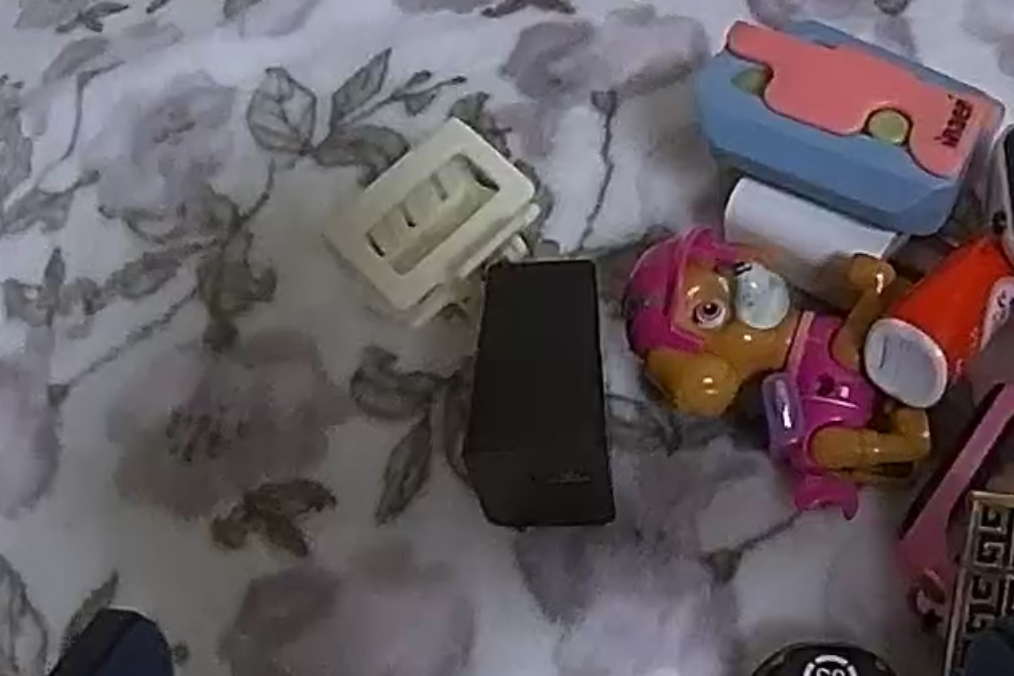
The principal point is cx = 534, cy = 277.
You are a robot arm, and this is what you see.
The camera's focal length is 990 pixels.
<question>Tell me the x, y and z of the patterned bar as seen from the camera, in millimeters, with x right, y up, z backward.</question>
<answer>89, -46, -179</answer>
<question>Taking the camera as the origin, where is the cream clip? Express it as x, y, z in millimeters along x right, y up, z backward.</question>
<answer>-33, 31, -259</answer>
